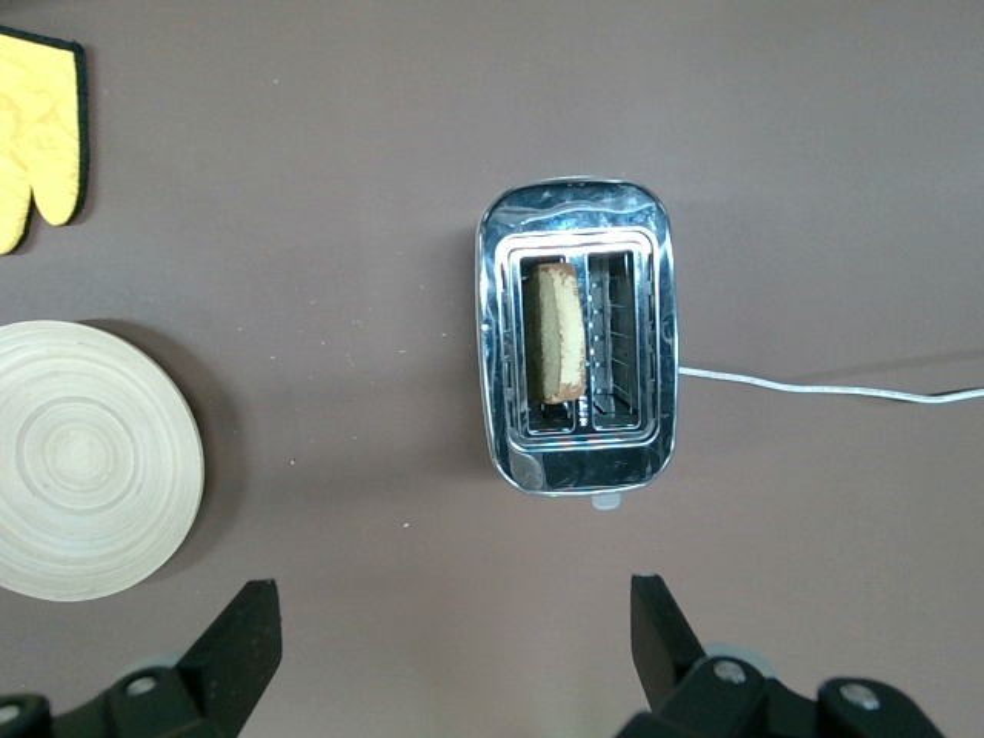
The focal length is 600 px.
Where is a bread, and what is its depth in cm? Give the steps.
Position in the image: (551, 295)
Edge pixels: (551, 263), (558, 403)
Span in pixels = √((558 - 551)² + (403 - 263)²) = 140 px
Actual span ≈ 10.1 cm
Distance from the camera = focal length · actual span / span in pixels = 600 · 10.1 / 140 = 43.3 cm
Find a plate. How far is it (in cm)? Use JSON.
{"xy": [100, 442], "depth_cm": 61.7}
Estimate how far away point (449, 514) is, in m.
0.66
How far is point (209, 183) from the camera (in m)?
0.62
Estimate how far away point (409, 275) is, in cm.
63.0
